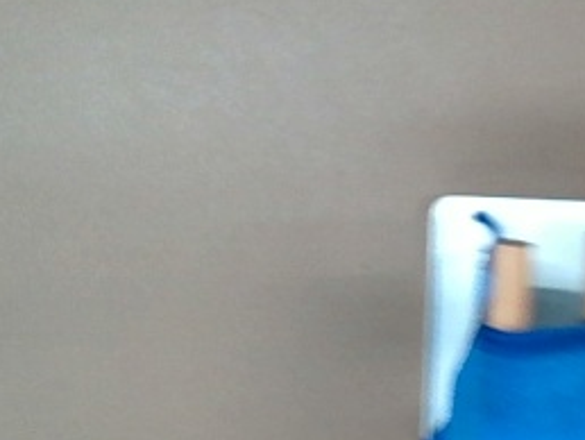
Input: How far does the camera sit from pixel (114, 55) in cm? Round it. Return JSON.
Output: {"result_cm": 49}
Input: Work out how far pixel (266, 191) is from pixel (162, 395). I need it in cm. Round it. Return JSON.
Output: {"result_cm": 13}
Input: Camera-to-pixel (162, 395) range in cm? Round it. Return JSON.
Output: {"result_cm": 50}
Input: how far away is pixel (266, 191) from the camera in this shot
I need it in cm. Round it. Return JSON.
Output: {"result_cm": 48}
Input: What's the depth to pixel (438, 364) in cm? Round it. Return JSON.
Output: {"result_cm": 47}
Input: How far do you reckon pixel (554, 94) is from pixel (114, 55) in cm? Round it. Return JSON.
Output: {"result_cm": 23}
